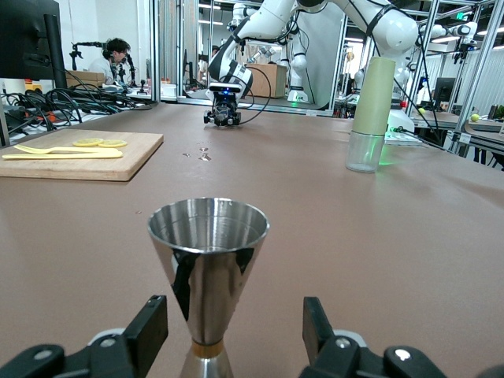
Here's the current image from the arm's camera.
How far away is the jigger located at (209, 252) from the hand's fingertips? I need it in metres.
0.076 metres.
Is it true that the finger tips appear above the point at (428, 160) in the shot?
No.
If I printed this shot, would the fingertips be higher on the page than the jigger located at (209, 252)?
No.
